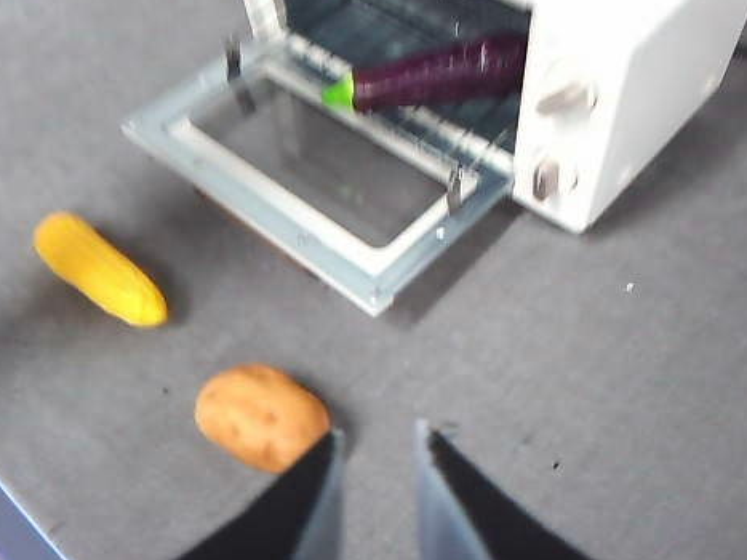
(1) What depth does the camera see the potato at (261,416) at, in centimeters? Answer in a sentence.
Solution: The camera is separated from the potato at (261,416) by 44.8 centimeters.
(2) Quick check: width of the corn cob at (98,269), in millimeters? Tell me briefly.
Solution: In reality, the corn cob at (98,269) is 41 millimeters wide.
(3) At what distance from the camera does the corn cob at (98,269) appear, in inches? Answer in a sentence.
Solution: The camera sees the corn cob at (98,269) at a depth of 21.0 inches.
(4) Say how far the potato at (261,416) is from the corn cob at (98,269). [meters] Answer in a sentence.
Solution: The real-world distance between the potato at (261,416) and the corn cob at (98,269) is approximately 0.186 meters.
